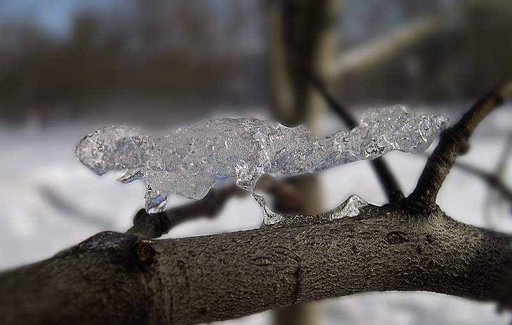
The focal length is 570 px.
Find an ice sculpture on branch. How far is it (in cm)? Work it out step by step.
Position in the image: (247, 151)
Edge pixels: (83, 164), (444, 125)
Apparent size = √((444 − 83)² + (164 − 125)²) = 363 px
Physical size ≈ 10.7 cm
Depth = focal length × physical size / apparent size = 570 × 10.7 / 363 = 16.8 cm
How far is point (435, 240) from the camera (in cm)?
15.7
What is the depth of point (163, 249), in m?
0.14
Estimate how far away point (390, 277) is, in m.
0.15
